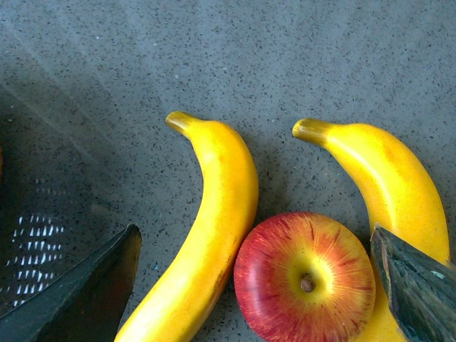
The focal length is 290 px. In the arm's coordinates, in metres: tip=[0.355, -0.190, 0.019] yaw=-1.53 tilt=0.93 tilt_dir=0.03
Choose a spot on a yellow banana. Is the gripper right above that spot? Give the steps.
Yellow banana: at (174, 309)
Going straight down, the gripper lands at: (241, 254)
Error right in the image ≈ -0.035 m
Error up in the image ≈ -0.028 m
Image right, in the arm's axes = (cos(yaw), sin(yaw)) = (cos(-1.53), sin(-1.53)) = (0.041, -0.999)
Image up, in the arm's axes = (-sin(yaw), cos(yaw)) = (0.999, 0.041)
Move = error right × image right + error up × image up = -0.035 × (0.041, -0.999) + (-0.028) × (0.999, 0.041) = (-0.029, 0.034) m
Goal = tip + move = (0.355, -0.190) + (-0.029, 0.034) = (0.326, -0.156) m
Length of the move = √((-0.029)² + 0.034²) = 0.045 m
Lined up (within 0.02 m)? 0.045 ≥ 0.02, so no
